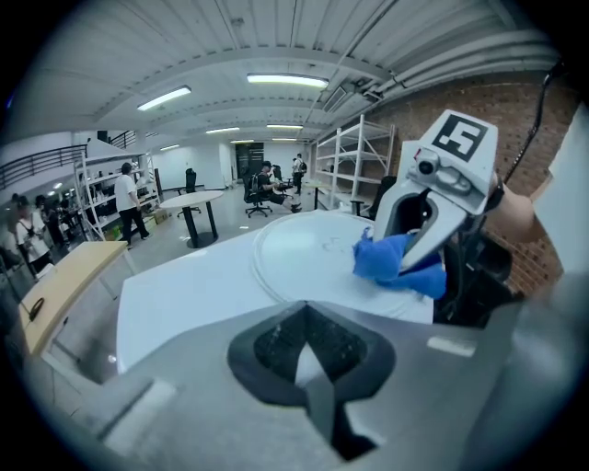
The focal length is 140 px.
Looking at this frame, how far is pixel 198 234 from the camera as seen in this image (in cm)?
224.1

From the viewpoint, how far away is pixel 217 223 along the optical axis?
276.8 centimetres

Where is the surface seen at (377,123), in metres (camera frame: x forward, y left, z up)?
(1.968, -1.443, 2.055)

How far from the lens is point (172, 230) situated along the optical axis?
2.359 metres

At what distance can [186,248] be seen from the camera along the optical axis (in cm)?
186.8

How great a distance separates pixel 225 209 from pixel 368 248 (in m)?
4.132

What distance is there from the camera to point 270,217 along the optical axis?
318.1 cm

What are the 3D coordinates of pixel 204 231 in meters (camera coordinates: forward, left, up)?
(2.419, 1.898, 0.042)

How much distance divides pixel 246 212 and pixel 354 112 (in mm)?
3627

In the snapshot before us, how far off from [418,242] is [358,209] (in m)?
2.067

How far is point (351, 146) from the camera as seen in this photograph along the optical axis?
10.251 ft

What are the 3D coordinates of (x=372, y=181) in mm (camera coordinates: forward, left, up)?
(2098, -1212, 877)

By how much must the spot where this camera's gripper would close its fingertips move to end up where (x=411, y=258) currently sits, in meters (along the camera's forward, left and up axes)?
(0.005, -0.103, 0.028)

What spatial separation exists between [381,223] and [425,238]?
0.054 meters

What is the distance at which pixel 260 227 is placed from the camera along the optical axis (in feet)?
8.892

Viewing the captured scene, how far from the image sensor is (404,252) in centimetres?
12.2

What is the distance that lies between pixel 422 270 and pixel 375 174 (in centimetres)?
276.8

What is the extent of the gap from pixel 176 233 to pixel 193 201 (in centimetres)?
142.3

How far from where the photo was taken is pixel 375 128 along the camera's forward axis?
1.597 metres
